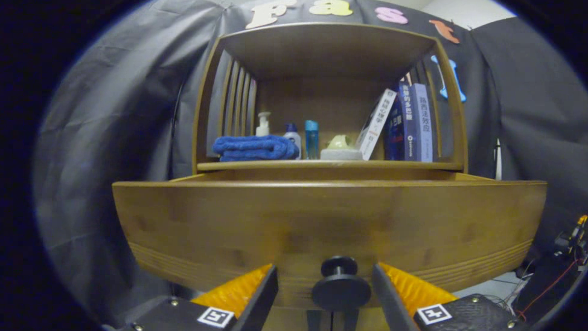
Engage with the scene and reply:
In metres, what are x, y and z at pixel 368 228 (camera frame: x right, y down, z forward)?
(0.052, 0.050, 0.125)

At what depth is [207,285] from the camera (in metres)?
0.153

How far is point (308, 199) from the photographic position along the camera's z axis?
0.431 ft

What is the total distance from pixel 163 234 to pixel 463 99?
44.57 inches

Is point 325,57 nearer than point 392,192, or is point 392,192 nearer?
point 392,192

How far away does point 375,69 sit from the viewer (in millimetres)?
569

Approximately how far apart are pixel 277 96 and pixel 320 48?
28.6 cm

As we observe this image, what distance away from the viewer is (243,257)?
143mm

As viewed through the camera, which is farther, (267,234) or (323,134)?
(323,134)

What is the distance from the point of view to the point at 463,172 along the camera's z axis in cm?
28.4

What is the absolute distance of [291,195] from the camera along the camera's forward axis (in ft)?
0.437

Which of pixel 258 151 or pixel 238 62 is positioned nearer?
pixel 258 151

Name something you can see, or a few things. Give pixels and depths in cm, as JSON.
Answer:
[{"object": "folded blue towel", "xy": [255, 147], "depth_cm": 40.0}, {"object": "wooden hutch", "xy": [328, 44], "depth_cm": 44.7}, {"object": "blue bottle", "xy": [311, 139], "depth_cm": 59.5}, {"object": "drawer", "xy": [328, 225], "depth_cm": 13.0}, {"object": "white pump bottle", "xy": [263, 124], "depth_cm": 62.9}, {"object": "countertop", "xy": [328, 165], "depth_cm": 32.6}]

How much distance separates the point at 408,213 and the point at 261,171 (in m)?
0.285

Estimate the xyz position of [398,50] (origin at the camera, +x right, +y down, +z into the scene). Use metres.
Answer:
(0.272, -0.399, 0.417)

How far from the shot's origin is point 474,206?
0.354 ft

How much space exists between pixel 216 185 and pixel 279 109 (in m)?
0.617

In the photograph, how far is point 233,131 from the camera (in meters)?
0.533
